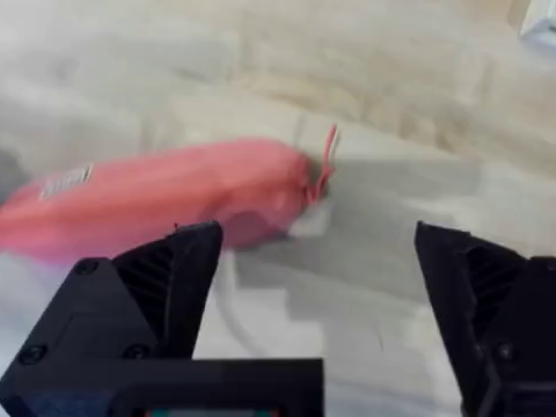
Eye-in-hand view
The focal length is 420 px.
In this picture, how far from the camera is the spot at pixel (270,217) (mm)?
308 mm

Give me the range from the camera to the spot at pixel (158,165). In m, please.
0.308 m

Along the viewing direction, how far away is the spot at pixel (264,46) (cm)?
36.0 cm

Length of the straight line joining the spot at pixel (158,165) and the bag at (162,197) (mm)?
32 mm

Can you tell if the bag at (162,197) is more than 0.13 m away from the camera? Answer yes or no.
yes

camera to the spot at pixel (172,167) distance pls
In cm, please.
30.2 cm

